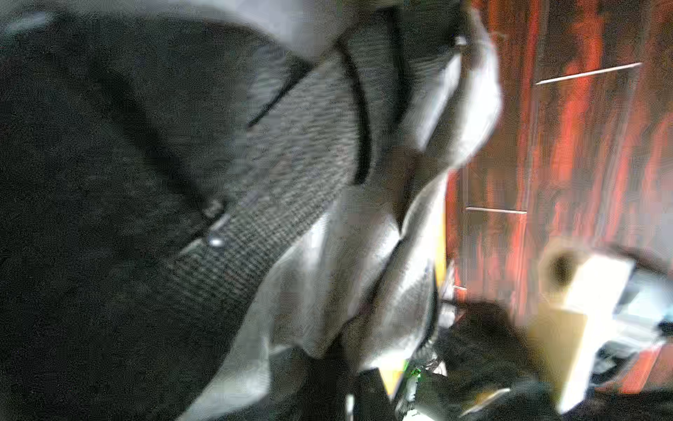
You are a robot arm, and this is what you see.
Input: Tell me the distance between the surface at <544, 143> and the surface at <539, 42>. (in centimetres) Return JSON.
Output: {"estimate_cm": 16.1}
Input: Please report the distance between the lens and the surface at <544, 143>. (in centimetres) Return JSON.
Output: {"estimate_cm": 43.5}
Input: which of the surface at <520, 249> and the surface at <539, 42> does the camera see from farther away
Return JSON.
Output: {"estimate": "surface at <520, 249>"}
